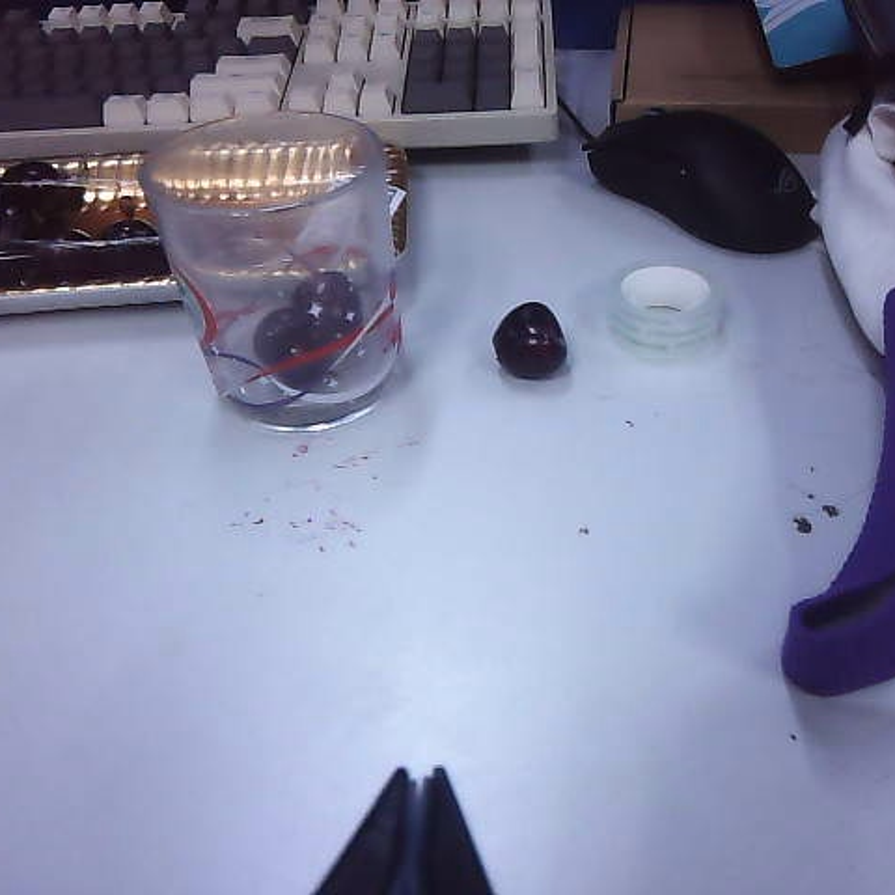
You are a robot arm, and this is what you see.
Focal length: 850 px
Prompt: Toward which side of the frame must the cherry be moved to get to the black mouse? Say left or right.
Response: right

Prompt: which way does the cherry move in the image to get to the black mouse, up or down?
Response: up

